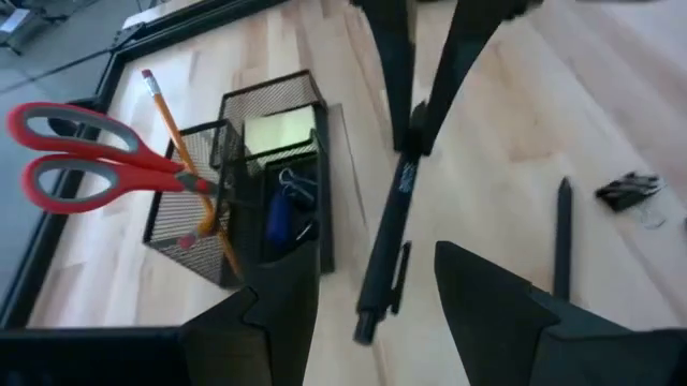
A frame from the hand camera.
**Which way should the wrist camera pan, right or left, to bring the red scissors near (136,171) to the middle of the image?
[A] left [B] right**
A

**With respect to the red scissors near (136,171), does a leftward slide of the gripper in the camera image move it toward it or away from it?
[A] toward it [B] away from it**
A

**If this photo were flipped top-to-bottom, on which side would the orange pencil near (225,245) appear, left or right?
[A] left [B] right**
A

